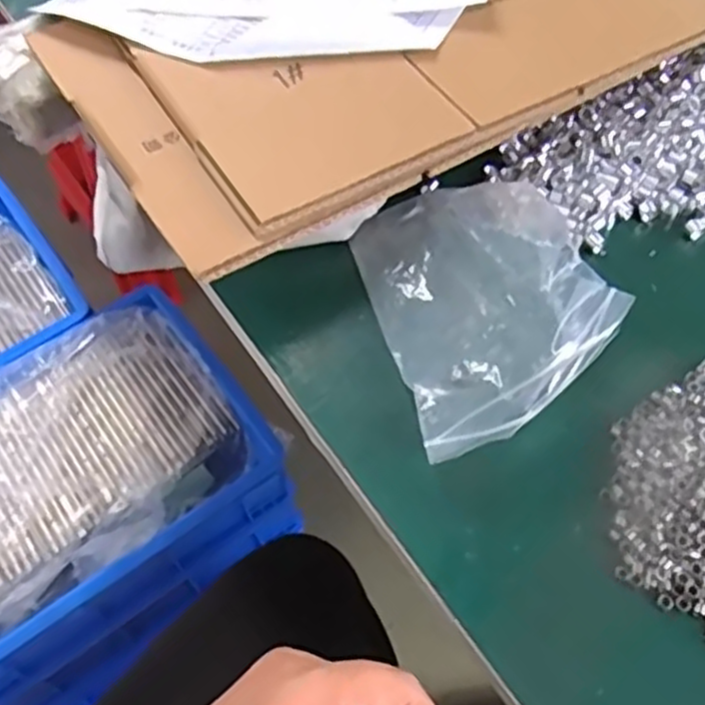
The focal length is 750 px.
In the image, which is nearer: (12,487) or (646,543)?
(646,543)

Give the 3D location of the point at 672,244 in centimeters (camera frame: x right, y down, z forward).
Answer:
(21.8, -7.4, 51.3)

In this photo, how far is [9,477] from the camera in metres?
0.819

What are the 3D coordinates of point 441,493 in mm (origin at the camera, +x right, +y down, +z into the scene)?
(50, 78, 418)

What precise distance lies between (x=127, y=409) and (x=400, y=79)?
1.644 ft

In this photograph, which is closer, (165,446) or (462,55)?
(462,55)

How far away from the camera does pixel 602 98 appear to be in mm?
570

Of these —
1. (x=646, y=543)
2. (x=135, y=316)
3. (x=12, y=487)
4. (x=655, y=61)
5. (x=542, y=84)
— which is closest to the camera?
(x=646, y=543)

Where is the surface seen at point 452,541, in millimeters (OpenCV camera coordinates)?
(54, 102, 405)

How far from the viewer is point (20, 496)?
0.804 metres

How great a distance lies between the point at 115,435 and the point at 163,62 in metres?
0.442

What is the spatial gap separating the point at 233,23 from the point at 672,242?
0.346m

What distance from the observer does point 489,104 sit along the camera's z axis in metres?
0.506

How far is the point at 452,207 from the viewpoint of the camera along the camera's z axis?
502 millimetres

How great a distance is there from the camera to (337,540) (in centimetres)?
100.4

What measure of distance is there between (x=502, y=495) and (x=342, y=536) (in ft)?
2.012

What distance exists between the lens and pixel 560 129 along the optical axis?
1.848 feet

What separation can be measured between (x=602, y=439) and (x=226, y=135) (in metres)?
0.304

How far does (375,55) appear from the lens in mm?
533

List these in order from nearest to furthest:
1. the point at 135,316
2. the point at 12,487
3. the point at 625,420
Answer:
the point at 625,420 → the point at 12,487 → the point at 135,316

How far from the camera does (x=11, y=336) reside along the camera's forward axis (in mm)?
914

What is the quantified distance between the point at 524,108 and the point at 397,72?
92mm

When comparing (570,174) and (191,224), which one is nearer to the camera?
(191,224)
